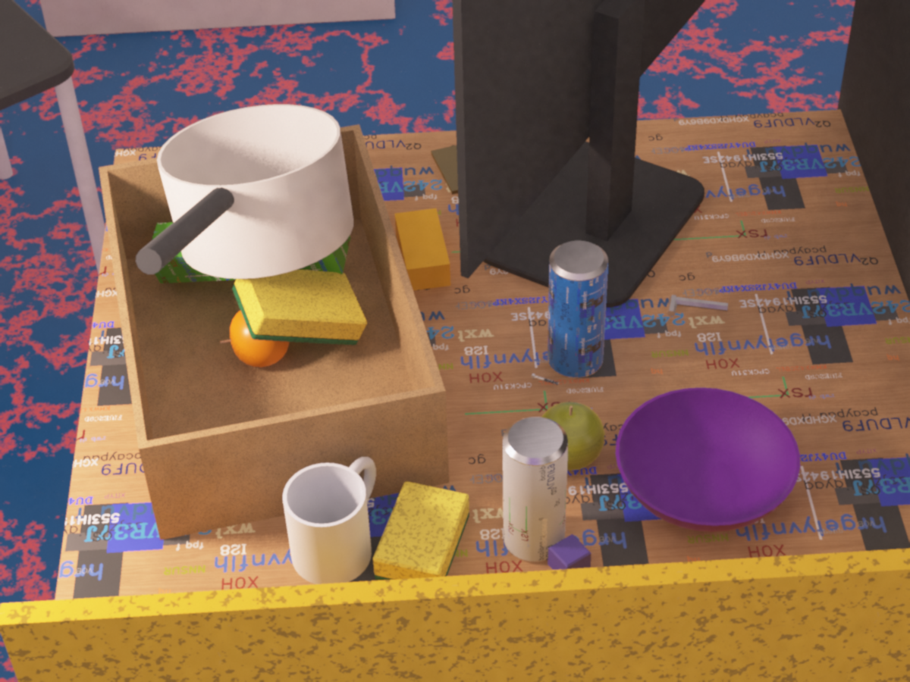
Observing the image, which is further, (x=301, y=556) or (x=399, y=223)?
(x=399, y=223)

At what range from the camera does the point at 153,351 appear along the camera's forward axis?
165.4cm

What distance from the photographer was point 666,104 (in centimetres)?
325.0

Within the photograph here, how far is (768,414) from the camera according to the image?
1522mm

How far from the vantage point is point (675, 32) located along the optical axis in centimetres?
177.9

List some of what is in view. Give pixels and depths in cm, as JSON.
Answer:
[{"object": "sponge", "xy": [422, 533], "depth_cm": 145.3}, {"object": "bowl", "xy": [707, 458], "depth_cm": 153.8}]

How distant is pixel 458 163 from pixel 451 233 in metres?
0.336

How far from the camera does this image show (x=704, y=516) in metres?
1.491

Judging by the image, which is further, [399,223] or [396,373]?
[399,223]

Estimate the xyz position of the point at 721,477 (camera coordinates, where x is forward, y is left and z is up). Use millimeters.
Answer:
(1522, -238, -122)

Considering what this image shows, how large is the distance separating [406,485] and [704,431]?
0.916 ft

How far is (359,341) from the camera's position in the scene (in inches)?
65.26

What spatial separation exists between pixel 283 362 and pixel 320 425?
0.212 meters

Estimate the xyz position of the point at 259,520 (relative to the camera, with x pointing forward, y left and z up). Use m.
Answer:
(1.506, 0.172, -0.158)

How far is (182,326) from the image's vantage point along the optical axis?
167.9cm

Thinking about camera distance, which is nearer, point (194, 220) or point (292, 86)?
point (194, 220)

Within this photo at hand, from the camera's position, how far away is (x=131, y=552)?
1.484 m

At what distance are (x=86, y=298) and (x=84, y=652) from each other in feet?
5.395
